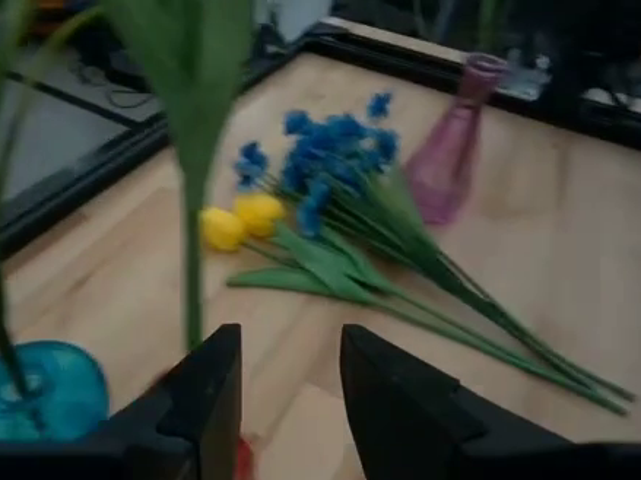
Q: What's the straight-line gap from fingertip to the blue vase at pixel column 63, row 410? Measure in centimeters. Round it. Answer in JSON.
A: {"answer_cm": 14}
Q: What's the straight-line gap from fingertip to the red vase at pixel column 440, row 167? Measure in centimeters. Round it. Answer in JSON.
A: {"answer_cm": 37}
